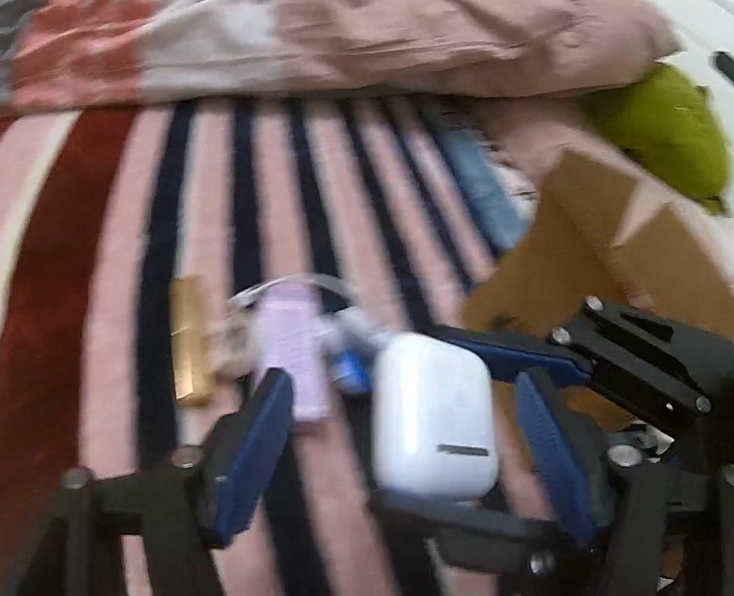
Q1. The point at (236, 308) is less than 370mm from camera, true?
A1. yes

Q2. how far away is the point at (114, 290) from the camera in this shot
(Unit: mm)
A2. about 254mm

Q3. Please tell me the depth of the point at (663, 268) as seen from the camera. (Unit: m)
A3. about 0.303m

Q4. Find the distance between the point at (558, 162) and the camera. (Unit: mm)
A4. about 263mm

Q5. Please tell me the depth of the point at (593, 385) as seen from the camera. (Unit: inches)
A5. about 5.5in

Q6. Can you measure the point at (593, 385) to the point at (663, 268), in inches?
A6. about 9.8in

